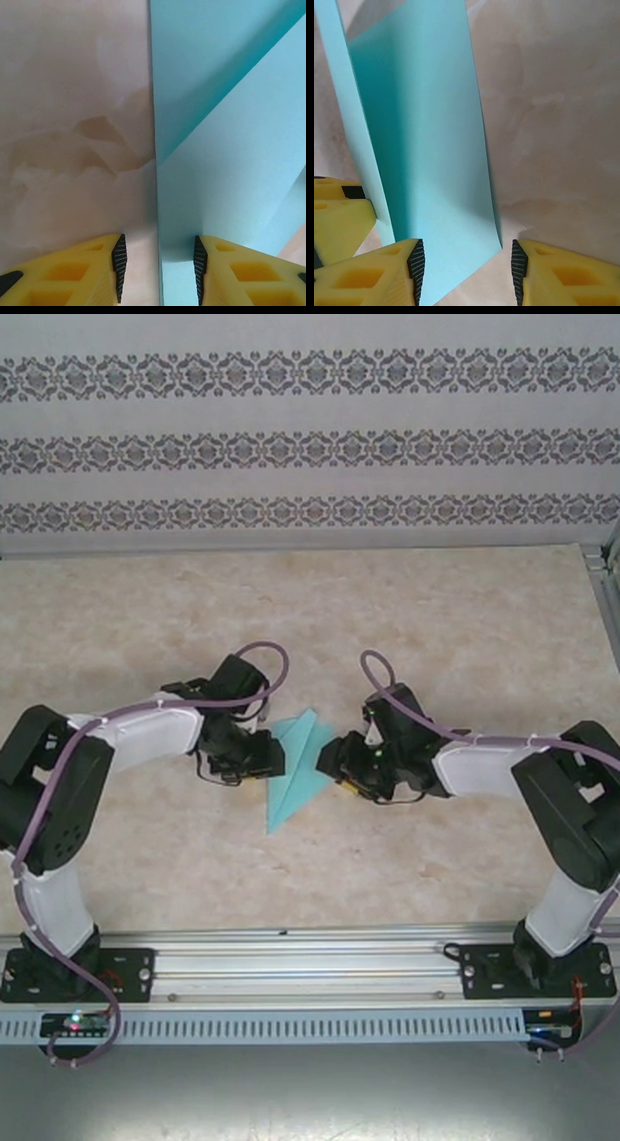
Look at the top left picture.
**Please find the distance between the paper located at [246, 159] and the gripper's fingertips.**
About 1.9 in.

